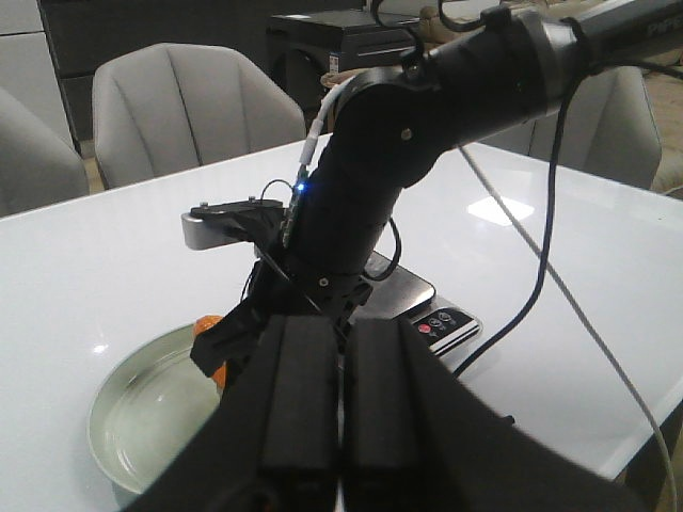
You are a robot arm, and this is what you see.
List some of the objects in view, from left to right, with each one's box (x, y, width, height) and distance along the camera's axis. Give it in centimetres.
1. gray chair: [0, 89, 89, 128]; 97.7 cm
2. light green plate: [88, 325, 132, 169]; 42.7 cm
3. gray chair: [93, 44, 212, 143]; 118.0 cm
4. black electronic device: [127, 0, 556, 512]; 8.4 cm
5. black electronic device: [410, 298, 71, 58]; 50.4 cm
6. gray chair: [483, 67, 179, 122]; 111.9 cm

